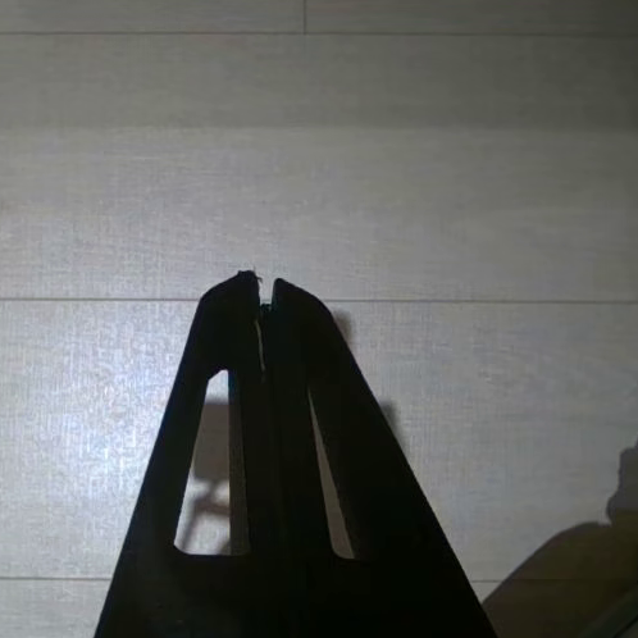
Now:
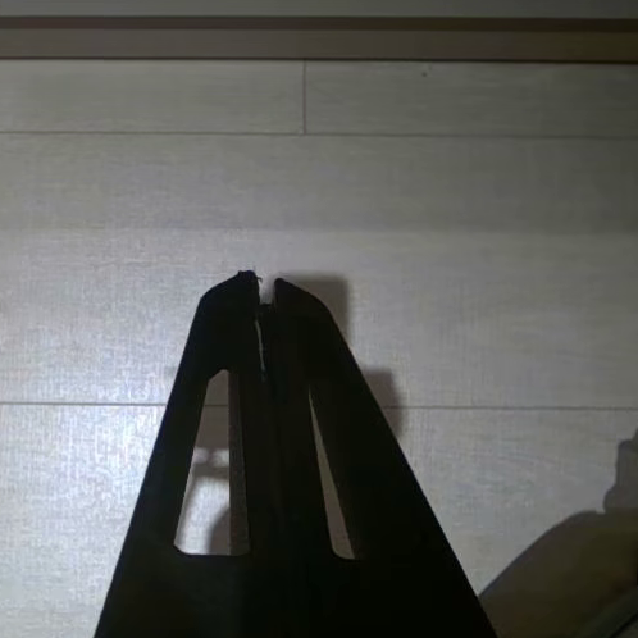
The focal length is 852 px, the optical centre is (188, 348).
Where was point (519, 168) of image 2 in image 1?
[518, 66]
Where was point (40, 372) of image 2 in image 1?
[43, 268]
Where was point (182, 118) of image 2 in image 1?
[183, 18]
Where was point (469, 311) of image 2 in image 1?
[469, 207]
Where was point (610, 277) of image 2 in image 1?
[609, 173]
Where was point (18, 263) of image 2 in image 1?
[21, 161]
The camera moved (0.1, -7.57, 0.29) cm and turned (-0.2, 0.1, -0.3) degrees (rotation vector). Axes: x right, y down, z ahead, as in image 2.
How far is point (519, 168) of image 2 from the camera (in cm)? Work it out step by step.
Match in image 1: (518, 66)
Lens distortion: small
Without the rotation = (518, 66) rotated by (0.2, -0.1, 0.3) degrees = (518, 65)
Disparity in y = 65 − 168 = -103 px
Pixels from centre = 65 − 348 = -283 px
Depth = (focal length × move down − pixels from centre × move ahead) / disparity = (852 × (-7.57) − (-283) × 0.29) / (-103) = (-6449.64 − (-82.07)) / (-103) = -6367.57 / (-103) = 61.8 cm
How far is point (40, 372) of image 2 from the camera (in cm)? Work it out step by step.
Match in image 1: (43, 268)
Lens distortion: small
Without the rotation = (43, 268) rotated by (0.2, -0.1, 0.3) degrees = (42, 264)
Disparity in y = 264 − 372 = -108 px
Pixels from centre = 264 − 348 = -84 px
Depth = (focal length × move down − pixels from centre × move ahead) / disparity = (852 × (-7.57) − (-84) × 0.29) / (-108) = (-6449.64 − (-24.36)) / (-108) = -6425.28 / (-108) = 59.5 cm
